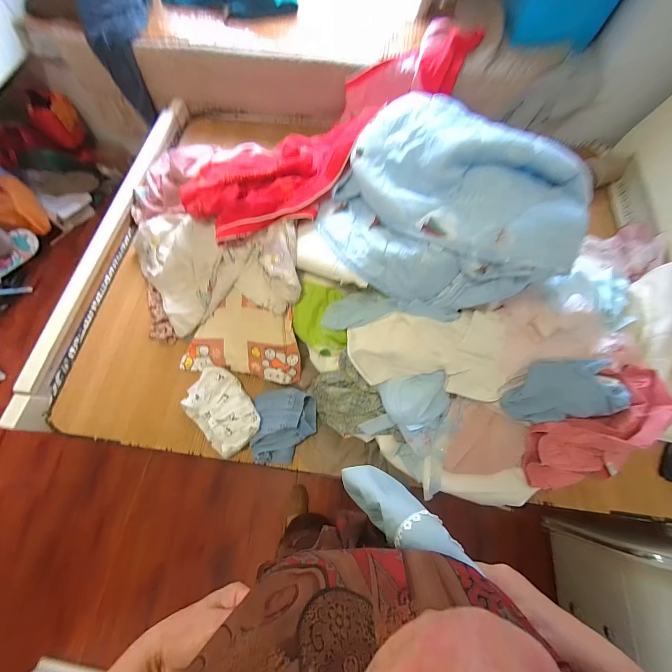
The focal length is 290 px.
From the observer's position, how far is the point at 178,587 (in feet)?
3.625

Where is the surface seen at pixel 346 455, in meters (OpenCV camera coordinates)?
(0.031, 0.353, 0.853)

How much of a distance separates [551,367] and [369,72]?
1.322 meters

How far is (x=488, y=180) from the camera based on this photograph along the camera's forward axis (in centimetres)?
61.3

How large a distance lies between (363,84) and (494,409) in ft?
4.496

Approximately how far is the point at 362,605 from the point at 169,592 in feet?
4.252

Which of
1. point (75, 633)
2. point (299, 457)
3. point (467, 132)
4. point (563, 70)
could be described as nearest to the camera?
point (467, 132)

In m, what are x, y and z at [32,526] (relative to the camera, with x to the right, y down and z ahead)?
(-1.255, 0.787, 1.196)

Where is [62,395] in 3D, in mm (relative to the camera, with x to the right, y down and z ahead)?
(-854, 185, 901)

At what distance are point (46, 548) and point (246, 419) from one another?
43.47 inches

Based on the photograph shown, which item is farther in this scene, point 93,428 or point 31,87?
point 31,87

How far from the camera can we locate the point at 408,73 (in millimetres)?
1155

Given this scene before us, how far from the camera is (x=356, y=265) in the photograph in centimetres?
71.9

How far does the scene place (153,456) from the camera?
121.1 cm

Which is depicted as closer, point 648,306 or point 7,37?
point 648,306

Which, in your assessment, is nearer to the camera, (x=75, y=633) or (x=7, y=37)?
(x=75, y=633)

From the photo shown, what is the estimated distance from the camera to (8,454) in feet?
3.951

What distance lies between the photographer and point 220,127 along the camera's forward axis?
1423 millimetres

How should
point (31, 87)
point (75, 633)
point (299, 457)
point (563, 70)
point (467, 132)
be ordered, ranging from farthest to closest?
point (31, 87), point (563, 70), point (75, 633), point (299, 457), point (467, 132)

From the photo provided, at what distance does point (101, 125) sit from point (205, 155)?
3.608 ft

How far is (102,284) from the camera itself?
1.047m

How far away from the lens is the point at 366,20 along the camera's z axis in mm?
1298

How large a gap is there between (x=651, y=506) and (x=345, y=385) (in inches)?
35.85
